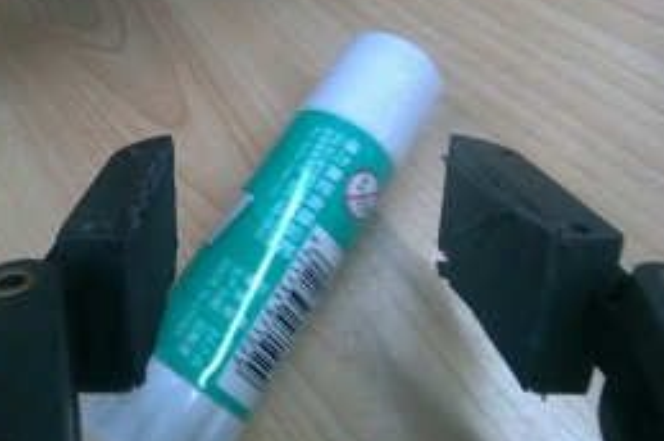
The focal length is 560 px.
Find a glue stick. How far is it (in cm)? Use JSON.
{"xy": [247, 293], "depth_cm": 9.6}
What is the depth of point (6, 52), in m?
0.17
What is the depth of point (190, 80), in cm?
15.5
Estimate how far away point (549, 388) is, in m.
0.07
